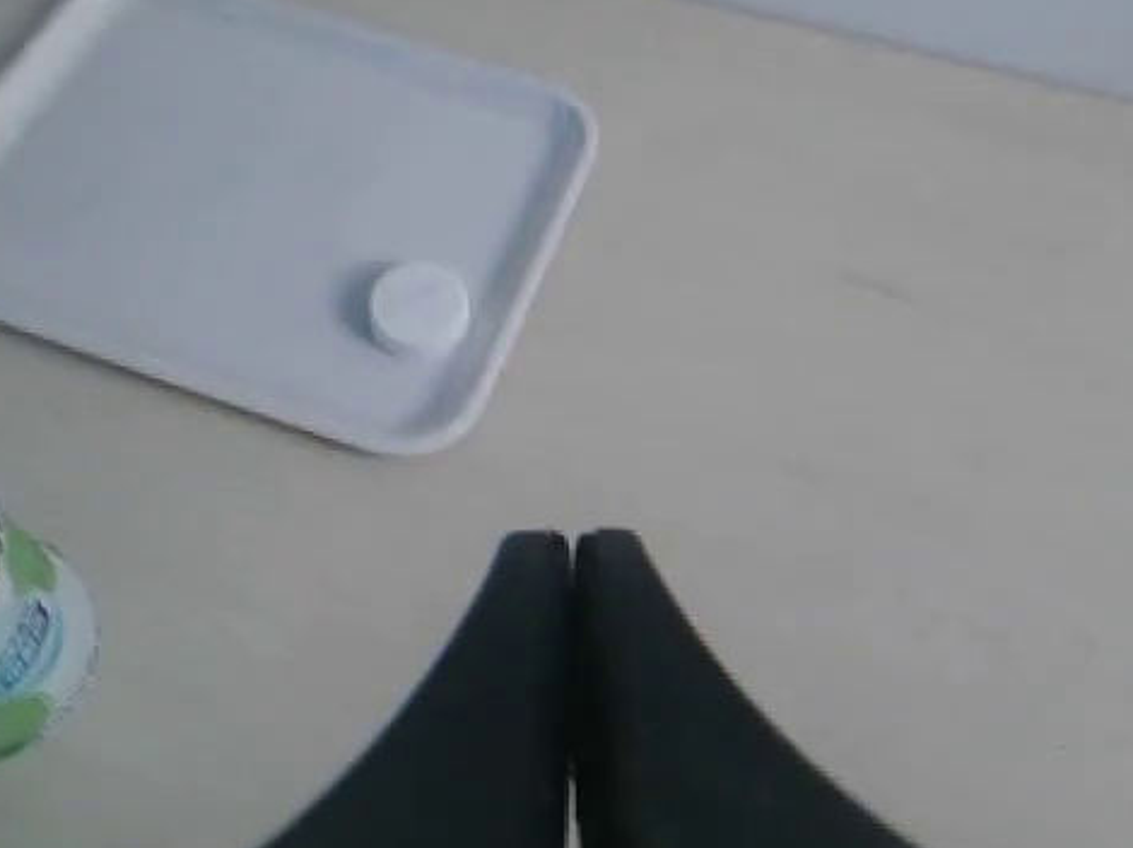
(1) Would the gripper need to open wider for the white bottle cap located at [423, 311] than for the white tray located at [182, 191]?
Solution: no
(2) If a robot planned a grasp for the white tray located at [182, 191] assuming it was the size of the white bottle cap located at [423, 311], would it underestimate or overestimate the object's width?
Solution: underestimate
